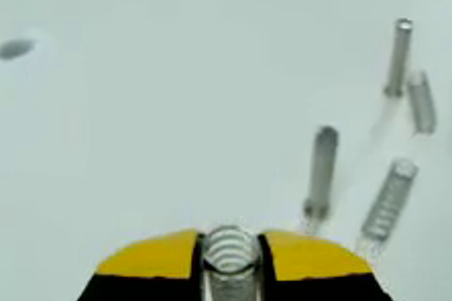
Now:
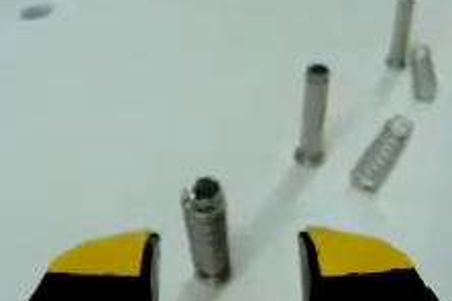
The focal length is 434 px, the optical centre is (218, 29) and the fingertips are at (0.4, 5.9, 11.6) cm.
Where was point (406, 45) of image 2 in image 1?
[403, 75]
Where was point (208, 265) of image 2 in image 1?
out of view
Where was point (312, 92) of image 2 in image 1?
[321, 155]
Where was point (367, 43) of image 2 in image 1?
[360, 68]
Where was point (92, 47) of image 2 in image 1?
[78, 91]
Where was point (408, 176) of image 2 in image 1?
[416, 219]
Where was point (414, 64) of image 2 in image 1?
[411, 91]
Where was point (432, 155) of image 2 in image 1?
[437, 191]
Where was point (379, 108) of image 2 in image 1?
[382, 147]
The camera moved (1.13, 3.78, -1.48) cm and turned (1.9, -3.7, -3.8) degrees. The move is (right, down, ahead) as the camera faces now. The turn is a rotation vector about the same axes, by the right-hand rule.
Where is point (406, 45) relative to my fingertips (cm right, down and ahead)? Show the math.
Same point in image 1: (403, 75)
Lens distortion: noticeable, but triangulation still works here
Without the rotation = (403, 75) rotated by (-1.9, 3.7, 3.8) degrees = (434, 105)
Shift in y = 105 - 45 = 60 px
Pixels from centre = 105 - 29 = 76 px
Depth = (focal length * move down - pixels from centre * move ahead) / shift = (434 * 3.78 - 76 * (-1.48)) / 60 = (1640.52 - (-112.48)) / 60 = 1753 / 60 = 29.2 cm
Right of the camera ≈ 13.5 cm
Down from the camera ≈ 1.2 cm
Offset = (right, down, depth) - fingertips = (13.5, 1.2, 29.2) - (0.4, 5.9, 11.6) = (13.1, -4.7, 17.6) cm
If I closed now, would that point be between the fingertips? no
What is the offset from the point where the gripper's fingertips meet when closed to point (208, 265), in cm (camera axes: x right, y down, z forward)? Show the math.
Same point in image 1: out of view, so can't triangulate
Estimated depth ≈ 15.3 cm
Right of the camera ≈ -0.4 cm
Down from the camera ≈ 9.3 cm
Offset = (right, down, depth) - fingertips = (-0.4, 9.3, 15.3) - (0.4, 5.9, 11.6) = (-0.8, 3.4, 3.7) cm
If I closed now, would that point be between the fingertips? no
